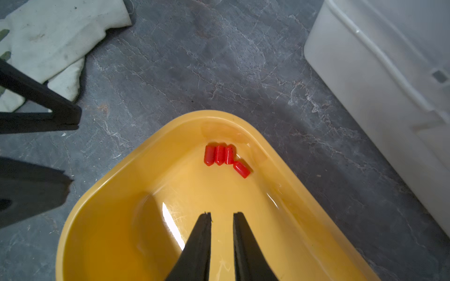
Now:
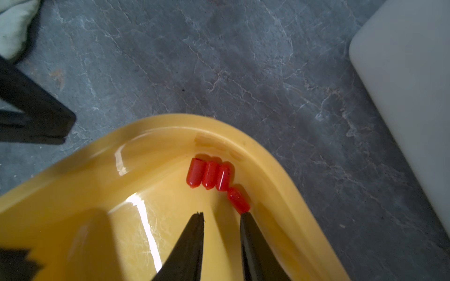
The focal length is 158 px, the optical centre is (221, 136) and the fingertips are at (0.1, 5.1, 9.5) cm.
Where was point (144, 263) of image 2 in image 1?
[183, 224]
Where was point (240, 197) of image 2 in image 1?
[243, 166]
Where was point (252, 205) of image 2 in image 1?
[252, 171]
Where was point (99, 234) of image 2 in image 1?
[149, 209]
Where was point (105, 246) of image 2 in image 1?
[154, 216]
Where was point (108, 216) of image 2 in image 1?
[153, 196]
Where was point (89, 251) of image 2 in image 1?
[144, 222]
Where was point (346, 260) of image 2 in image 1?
[325, 200]
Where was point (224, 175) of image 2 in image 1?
[229, 153]
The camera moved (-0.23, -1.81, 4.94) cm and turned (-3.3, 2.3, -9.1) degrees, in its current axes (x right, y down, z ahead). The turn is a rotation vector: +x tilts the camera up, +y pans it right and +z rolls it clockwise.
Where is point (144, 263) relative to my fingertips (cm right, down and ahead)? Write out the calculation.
Same point in image 1: (183, 224)
Lens distortion: small
Corrected for the turn = (183, 224) rotated by (3.3, -2.3, 9.1) degrees = (165, 206)
Shift in y = 206 - 263 = -57 px
Pixels from centre = 206 - 136 = 70 px
Depth = (focal length × move down - pixels from centre × move ahead) / shift = (158 × (-1.81) - 70 × 4.94) / (-57) = (-285.98 - 345.8) / (-57) = -631.78 / (-57) = 11.1 cm
Right of the camera ≈ -5.5 cm
Down from the camera ≈ 8.4 cm
Offset = (right, down, depth) - fingertips = (-5.5, 8.4, 11.1) - (0.1, 5.1, 9.5) = (-5.6, 3.3, 1.6) cm
Between the fingers? no
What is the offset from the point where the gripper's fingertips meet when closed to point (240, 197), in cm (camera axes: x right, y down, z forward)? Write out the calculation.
Same point in image 1: (243, 166)
Lens distortion: small
Corrected for the turn = (243, 166) rotated by (3.3, -2.3, 9.1) degrees = (232, 159)
Shift in y = 159 - 197 = -38 px
Pixels from centre = 159 - 136 = 23 px
Depth = (focal length × move down - pixels from centre × move ahead) / shift = (158 × (-1.81) - 23 × 4.94) / (-38) = (-285.98 - 113.62) / (-38) = -399.6 / (-38) = 10.5 cm
Right of the camera ≈ 1.2 cm
Down from the camera ≈ 3.8 cm
Offset = (right, down, depth) - fingertips = (1.2, 3.8, 10.5) - (0.1, 5.1, 9.5) = (1.1, -1.3, 1.0) cm
Between the fingers? maybe
